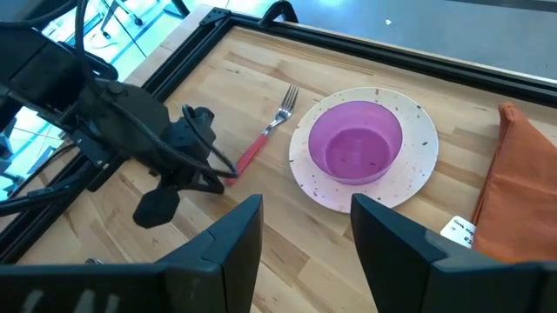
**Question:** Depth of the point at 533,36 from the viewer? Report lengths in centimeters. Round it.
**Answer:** 145 centimeters

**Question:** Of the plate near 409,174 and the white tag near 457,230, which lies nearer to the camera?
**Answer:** The white tag

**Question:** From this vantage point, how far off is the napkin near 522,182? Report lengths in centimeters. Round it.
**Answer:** 31 centimeters

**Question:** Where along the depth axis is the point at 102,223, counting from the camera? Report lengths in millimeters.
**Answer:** 529 millimeters

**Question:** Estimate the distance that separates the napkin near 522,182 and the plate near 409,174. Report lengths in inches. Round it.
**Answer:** 5 inches

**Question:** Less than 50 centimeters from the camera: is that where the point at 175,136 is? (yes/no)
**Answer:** Yes

